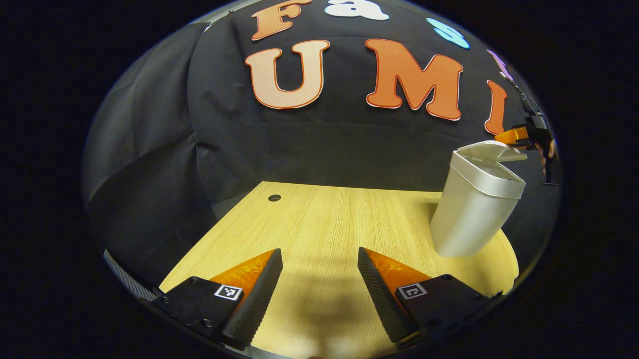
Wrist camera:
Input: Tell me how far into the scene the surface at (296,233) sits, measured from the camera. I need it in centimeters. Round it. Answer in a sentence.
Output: I'd estimate 42 cm.
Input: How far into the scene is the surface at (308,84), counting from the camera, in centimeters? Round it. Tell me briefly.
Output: Around 41 cm.
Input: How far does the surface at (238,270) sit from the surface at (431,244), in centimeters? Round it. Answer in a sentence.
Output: My estimate is 47 cm.
